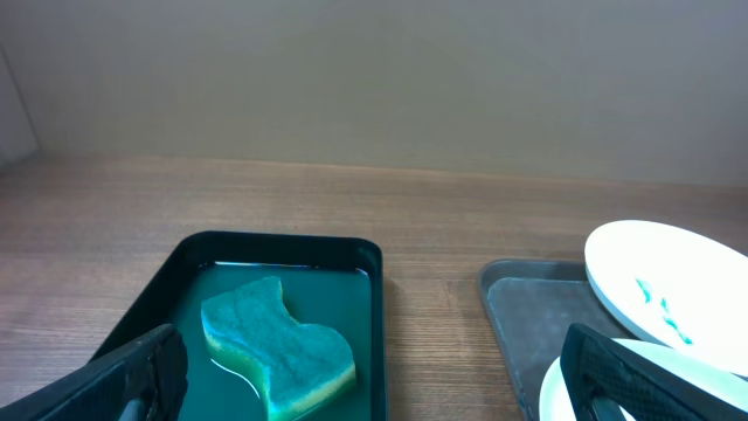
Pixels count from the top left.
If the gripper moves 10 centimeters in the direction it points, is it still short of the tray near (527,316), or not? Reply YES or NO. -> YES
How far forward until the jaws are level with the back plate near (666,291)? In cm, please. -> 22.9 centimeters
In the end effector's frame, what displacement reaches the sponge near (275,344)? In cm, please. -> left 6.9 centimeters, then down 12.9 centimeters, then forward 12.7 centimeters
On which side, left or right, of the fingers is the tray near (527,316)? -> right
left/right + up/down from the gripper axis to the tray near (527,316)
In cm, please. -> right 14.1 centimeters, then down 16.7 centimeters
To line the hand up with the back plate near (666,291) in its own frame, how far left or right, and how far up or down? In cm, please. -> right 29.0 centimeters, then down 16.3 centimeters
